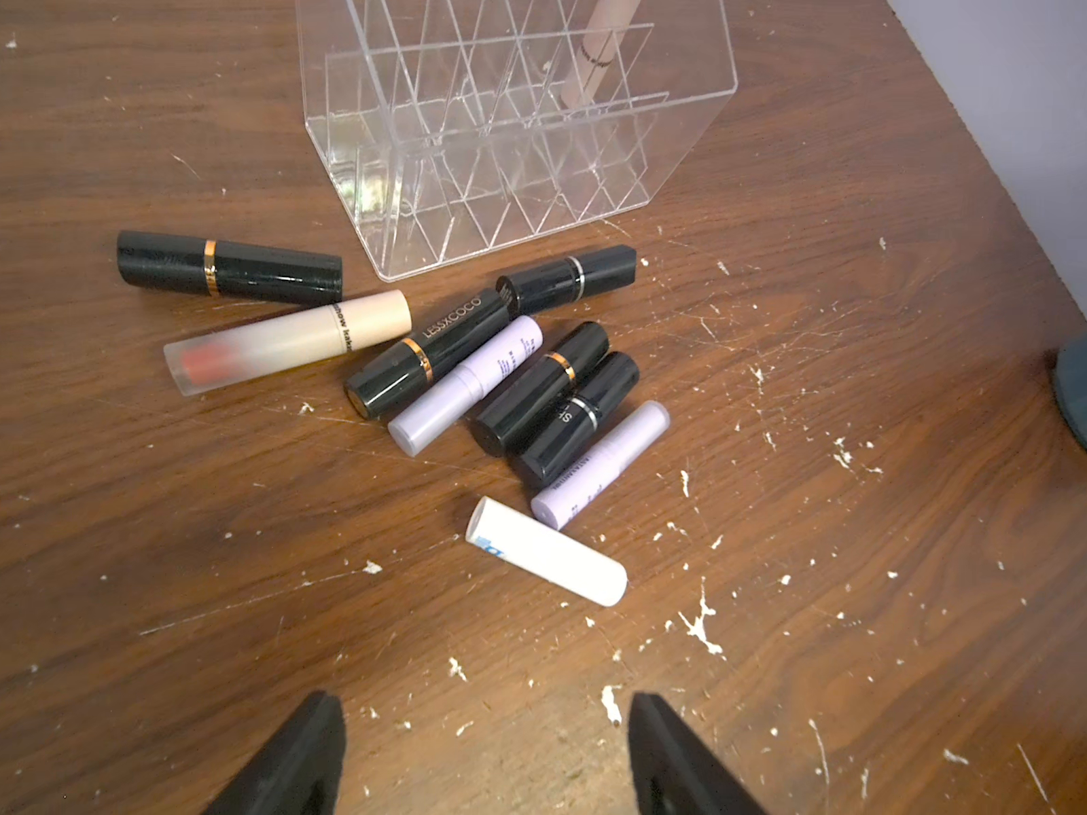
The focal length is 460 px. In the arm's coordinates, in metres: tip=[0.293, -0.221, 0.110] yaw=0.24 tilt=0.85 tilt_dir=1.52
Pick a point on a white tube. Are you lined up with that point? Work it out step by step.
White tube: pixel (547, 549)
Spot straight below the gripper: (409, 661)
Error right in the picture ~ 0.053 m
Error up in the picture ~ 0.039 m
Picture right, in the arm's axes = (cos(yaw), sin(yaw)) = (cos(0.24), sin(0.24)) = (0.971, 0.238)
Picture up, in the arm's axes = (-sin(yaw), cos(yaw)) = (-0.238, 0.971)
Move = error right * picture right + error up * picture up = 0.053 * (0.971, 0.238) + 0.039 * (-0.238, 0.971) = (0.042, 0.050) m
Target = tip + move = (0.293, -0.221) + (0.042, 0.050) = (0.335, -0.171) m
Distance to move = sqrt(0.042**2 + 0.050**2) = 0.065 m
Lined up (within 0.02 m)? 0.065 >= 0.02, so no
